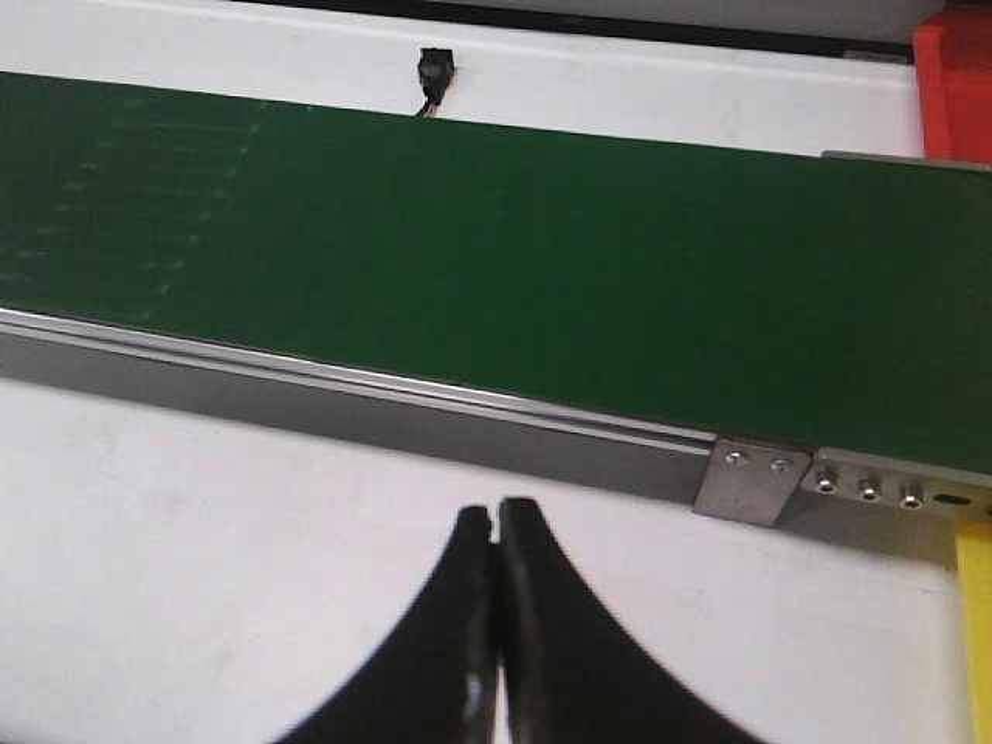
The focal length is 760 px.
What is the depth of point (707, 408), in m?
0.278
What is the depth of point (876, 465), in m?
0.260
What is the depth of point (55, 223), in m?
0.351
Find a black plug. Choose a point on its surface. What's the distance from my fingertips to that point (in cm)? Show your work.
Where the fingertips would meet: pixel (506, 562), depth ≈ 11.7 cm
Black plug: pixel (436, 68), depth ≈ 48.3 cm
Forward = object depth − fingertip depth = 48.3 − 11.7 = 36.6 cm
Right of the fingertips ≈ -4.2 cm
Down from the fingertips ≈ -21.3 cm
Total distance = √(forward² + right² + down²) = √(36.6² + (-4.2)² + (-21.3)²) = 42.6 cm
